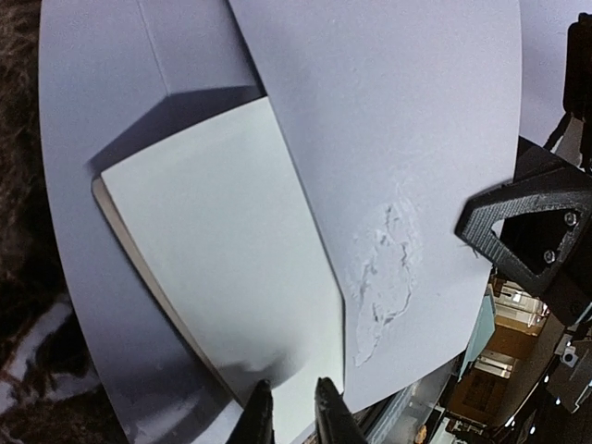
The camera sees the spot at (422,260) at a depth of 11 centimeters.
Along the camera's viewing axis, the spot at (143,141) is 6 centimeters out.
In this photo, of the spot at (101,339) and the spot at (530,91), the one closer to the camera is the spot at (101,339).
The estimated distance from the spot at (422,260) to the spot at (356,323) is 3 centimeters.
Given the spot at (334,233) and the spot at (356,323), the farther one from the lens is the spot at (356,323).
The range from the camera to the spot at (403,272) is 11 centimeters.
The spot at (143,141) and the spot at (403,272) sit about 9 centimeters from each other.
Between the spot at (101,339) and the spot at (334,233), the distance is 7 centimeters.
